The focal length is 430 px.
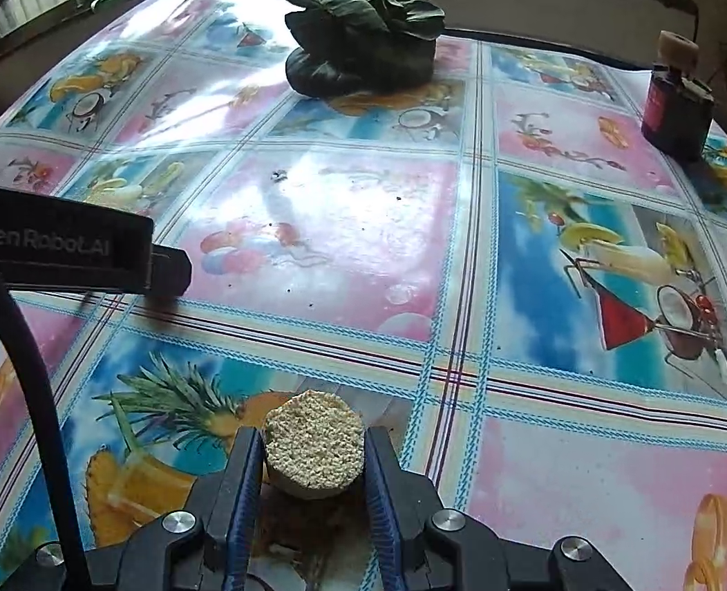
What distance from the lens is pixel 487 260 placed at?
0.589ft

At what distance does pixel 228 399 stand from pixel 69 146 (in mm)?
306

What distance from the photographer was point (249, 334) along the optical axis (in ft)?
0.52

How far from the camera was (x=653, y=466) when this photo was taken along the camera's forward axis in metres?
0.11

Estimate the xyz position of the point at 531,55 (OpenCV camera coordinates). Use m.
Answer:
(0.191, -0.264, 0.390)

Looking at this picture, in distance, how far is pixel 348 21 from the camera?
0.29m

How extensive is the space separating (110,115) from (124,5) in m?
1.18

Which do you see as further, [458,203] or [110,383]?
[458,203]

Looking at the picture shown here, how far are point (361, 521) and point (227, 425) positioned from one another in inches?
2.21

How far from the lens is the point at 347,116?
0.28 metres

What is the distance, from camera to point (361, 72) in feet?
1.02

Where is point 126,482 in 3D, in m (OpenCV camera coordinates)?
(-0.080, 0.064, 0.119)

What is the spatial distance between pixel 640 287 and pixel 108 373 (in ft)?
0.78

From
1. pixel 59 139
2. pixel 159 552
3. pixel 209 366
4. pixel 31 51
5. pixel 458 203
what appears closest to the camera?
pixel 159 552

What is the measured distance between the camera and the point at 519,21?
2.980ft

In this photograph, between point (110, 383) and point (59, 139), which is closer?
point (110, 383)

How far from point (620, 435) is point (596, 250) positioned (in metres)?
0.09

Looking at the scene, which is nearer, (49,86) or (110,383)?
(110,383)

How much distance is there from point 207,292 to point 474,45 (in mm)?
412

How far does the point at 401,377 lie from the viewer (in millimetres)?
144

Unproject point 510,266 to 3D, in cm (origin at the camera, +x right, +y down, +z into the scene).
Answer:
(6.4, -1.3, 17.7)

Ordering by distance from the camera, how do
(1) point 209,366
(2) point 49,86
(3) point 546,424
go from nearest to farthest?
(3) point 546,424 → (1) point 209,366 → (2) point 49,86

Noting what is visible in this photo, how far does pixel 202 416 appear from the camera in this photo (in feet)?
0.45
